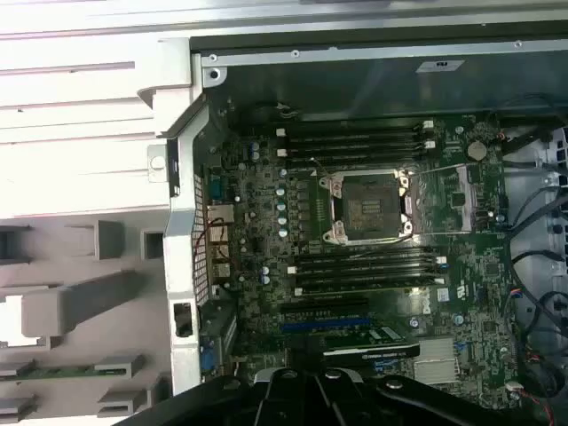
Input: From the camera, how far is pixel (262, 66)?
Output: 0.214 m.
Input: From the camera, how far is pixel (382, 342)?
Output: 0.289 m.
Input: From the camera, how far is pixel (98, 382)?
Output: 0.359 m.
Input: From the camera, how far is pixel (289, 380)?
Output: 0.109 m.
Input: From the camera, how far is pixel (4, 217)?
Output: 0.369 m.
Input: From the camera, how far is pixel (305, 239)?
Output: 0.355 m.
Input: How far into the scene is pixel (224, 199), counting from the camera?
Output: 0.358 m.
